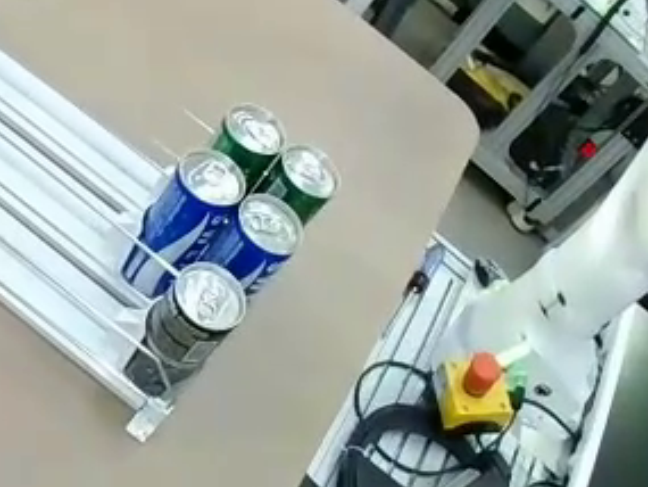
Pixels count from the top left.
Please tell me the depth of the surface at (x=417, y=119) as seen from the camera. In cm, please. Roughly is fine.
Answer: Roughly 104 cm.
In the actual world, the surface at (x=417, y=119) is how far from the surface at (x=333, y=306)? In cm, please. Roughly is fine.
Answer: The distance is about 36 cm.
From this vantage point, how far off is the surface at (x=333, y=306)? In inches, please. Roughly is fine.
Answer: I'd say 31 in.
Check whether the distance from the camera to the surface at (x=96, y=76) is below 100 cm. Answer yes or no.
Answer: yes
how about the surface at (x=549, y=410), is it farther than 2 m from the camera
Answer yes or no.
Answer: no
